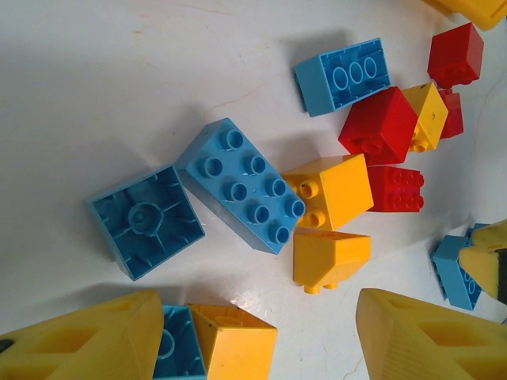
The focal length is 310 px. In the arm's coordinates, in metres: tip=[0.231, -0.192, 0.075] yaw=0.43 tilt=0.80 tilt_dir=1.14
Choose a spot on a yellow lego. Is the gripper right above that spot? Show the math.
Yellow lego: pixel (236, 342)
Going straight down, the gripper lands at: (177, 271)
Error right in the picture ≈ 0.012 m
Error up in the picture ≈ -0.025 m
Picture right, in the arm's axes = (cos(yaw), sin(yaw)) = (cos(0.43), sin(0.43)) = (0.909, 0.417)
Picture up, in the arm's axes = (-sin(yaw), cos(yaw)) = (-0.417, 0.909)
Move = error right × picture right + error up × picture up = 0.012 × (0.909, 0.417) + (-0.025) × (-0.417, 0.909) = (0.021, -0.018) m
Goal = tip + move = (0.231, -0.192) + (0.021, -0.018) = (0.252, -0.210) m
Length of the move = √(0.021² + (-0.018)²) = 0.028 m
Lined up (within 0.02 m)? 0.028 ≥ 0.02, so no
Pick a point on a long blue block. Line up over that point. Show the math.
Long blue block: pixel (220, 166)
Going straight down, the gripper lands at: (177, 271)
Error right in the picture ≈ 0.009 m
Error up in the picture ≈ 0.045 m
Picture right, in the arm's axes = (cos(yaw), sin(yaw)) = (cos(0.43), sin(0.43)) = (0.909, 0.417)
Picture up, in the arm's axes = (-sin(yaw), cos(yaw)) = (-0.417, 0.909)
Move = error right × picture right + error up × picture up = 0.009 × (0.909, 0.417) + 0.045 × (-0.417, 0.909) = (-0.011, 0.045) m
Goal = tip + move = (0.231, -0.192) + (-0.011, 0.045) = (0.220, -0.147) m
Length of the move = √((-0.011)² + 0.045²) = 0.046 m
Lined up before moving (within 0.02 m)? 0.046 ≥ 0.02, so no
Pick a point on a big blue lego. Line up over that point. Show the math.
Big blue lego: pixel (146, 218)
Going straight down, the gripper lands at: (177, 271)
Error right in the picture ≈ -0.018 m
Error up in the picture ≈ 0.025 m
Picture right, in the arm's axes = (cos(yaw), sin(yaw)) = (cos(0.43), sin(0.43)) = (0.909, 0.417)
Picture up, in the arm's axes = (-sin(yaw), cos(yaw)) = (-0.417, 0.909)
Move = error right × picture right + error up × picture up = -0.018 × (0.909, 0.417) + 0.025 × (-0.417, 0.909) = (-0.027, 0.015) m
Goal = tip + move = (0.231, -0.192) + (-0.027, 0.015) = (0.204, -0.177) m
Length of the move = √((-0.027)² + 0.015²) = 0.031 m
Lined up before moving (within 0.02 m)? 0.031 ≥ 0.02, so no
